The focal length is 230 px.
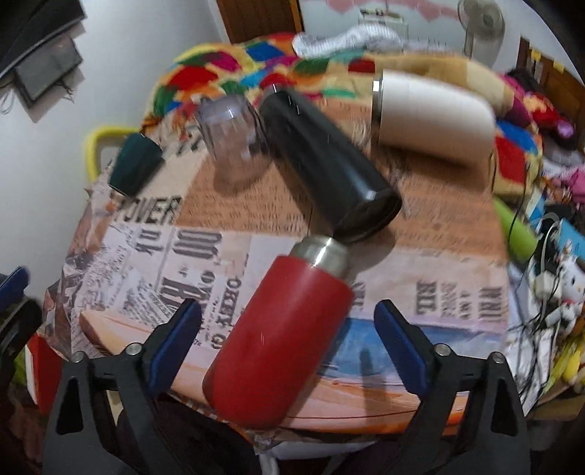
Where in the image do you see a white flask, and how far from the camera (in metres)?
(431,113), 0.153 metres

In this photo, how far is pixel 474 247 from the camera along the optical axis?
0.155 metres

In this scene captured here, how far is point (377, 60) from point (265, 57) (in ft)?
1.490

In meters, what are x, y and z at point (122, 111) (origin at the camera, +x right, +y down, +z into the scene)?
(-1.056, -0.843, 0.995)

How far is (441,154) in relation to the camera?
185 millimetres

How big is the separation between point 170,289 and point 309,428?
17.8 cm

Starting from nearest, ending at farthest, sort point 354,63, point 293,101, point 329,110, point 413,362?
1. point 413,362
2. point 293,101
3. point 329,110
4. point 354,63

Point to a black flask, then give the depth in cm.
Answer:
(329, 164), 15.5 cm

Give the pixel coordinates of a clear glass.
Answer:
(234, 143)

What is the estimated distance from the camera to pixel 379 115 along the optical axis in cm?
18.0

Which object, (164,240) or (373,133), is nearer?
(373,133)

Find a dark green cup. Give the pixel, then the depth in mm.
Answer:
(135, 168), 267 mm

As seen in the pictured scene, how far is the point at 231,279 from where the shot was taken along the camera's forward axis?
19.4cm

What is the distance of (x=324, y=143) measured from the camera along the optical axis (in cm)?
16.4

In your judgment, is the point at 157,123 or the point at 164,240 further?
the point at 157,123

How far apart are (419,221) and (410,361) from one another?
5.82 inches

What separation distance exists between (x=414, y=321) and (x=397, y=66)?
0.625m

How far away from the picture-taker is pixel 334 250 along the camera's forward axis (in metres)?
0.135

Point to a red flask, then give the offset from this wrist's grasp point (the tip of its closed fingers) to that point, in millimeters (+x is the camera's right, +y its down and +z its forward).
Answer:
[278, 336], offset (-5, 15, -14)

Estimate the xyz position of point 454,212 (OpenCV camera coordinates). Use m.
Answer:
(0.164, -0.028, 0.174)

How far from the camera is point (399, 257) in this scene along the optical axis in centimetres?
17.1

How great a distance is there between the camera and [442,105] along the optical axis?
144mm
